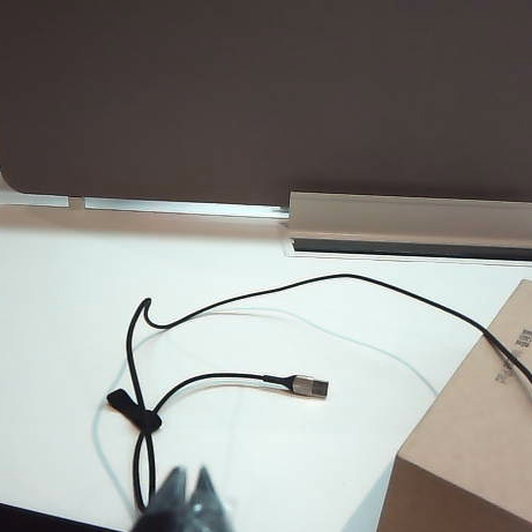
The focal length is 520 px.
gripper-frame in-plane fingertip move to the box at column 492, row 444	right: 0.137m, down: 0.127m
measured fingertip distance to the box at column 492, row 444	0.229m
